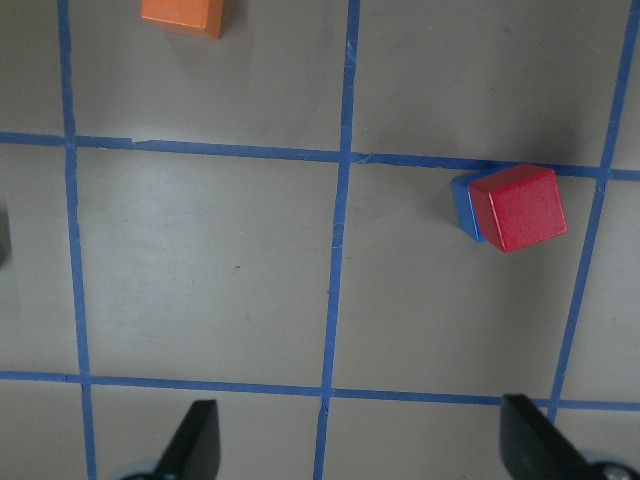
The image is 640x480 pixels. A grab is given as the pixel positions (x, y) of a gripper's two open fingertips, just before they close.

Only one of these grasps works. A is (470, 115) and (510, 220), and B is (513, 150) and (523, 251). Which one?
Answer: B

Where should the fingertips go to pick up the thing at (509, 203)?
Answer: [[486, 154], [525, 255]]

